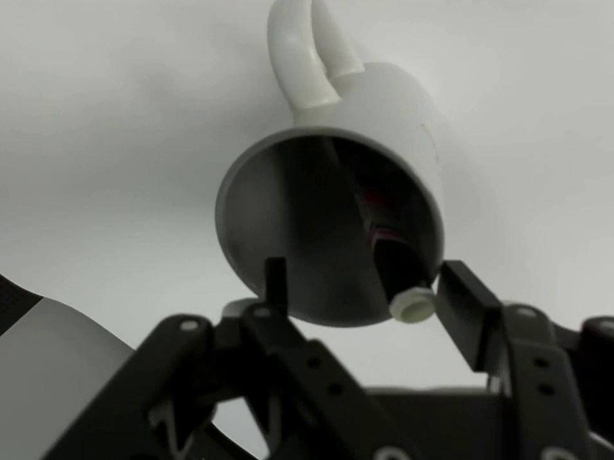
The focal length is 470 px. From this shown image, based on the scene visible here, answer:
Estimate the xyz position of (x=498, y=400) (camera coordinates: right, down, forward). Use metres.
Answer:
(0.038, 0.034, 0.097)

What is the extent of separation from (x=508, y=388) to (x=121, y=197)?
0.326 metres

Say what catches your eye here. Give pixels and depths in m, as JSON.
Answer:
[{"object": "tapered white mug", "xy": [277, 205], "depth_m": 0.218}]

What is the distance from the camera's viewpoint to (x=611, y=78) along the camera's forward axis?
0.235 meters

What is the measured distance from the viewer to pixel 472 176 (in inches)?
10.98

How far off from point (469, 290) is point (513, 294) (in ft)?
0.639

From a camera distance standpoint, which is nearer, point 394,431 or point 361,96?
point 394,431

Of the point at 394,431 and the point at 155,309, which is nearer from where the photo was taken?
the point at 394,431

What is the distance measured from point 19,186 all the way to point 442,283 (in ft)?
1.188

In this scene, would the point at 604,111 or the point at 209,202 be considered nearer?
the point at 604,111

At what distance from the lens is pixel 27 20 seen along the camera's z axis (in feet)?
0.971

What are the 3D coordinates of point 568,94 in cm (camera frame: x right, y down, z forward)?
(13.0, -6.8, 24.3)

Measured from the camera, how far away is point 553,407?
0.084 meters

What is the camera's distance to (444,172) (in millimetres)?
281

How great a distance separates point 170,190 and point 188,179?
0.80 inches

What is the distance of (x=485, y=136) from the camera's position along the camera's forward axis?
26.5cm

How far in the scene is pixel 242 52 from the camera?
0.273 metres

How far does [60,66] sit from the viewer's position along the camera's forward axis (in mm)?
308
